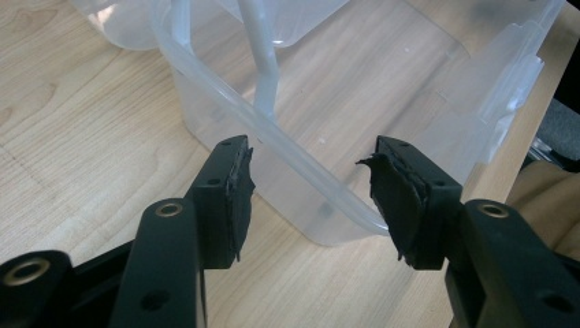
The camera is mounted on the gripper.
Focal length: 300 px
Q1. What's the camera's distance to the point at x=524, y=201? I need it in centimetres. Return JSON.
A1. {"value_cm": 32.4}

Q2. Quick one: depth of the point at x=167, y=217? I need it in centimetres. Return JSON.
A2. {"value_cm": 7.2}

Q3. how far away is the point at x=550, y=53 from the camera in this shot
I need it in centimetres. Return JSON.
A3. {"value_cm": 38.9}

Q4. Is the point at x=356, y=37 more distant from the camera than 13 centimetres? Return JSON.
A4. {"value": true}

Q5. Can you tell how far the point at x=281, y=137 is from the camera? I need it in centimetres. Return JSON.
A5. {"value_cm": 14.0}

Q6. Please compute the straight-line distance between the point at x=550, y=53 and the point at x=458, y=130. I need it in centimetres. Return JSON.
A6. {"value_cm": 33.8}

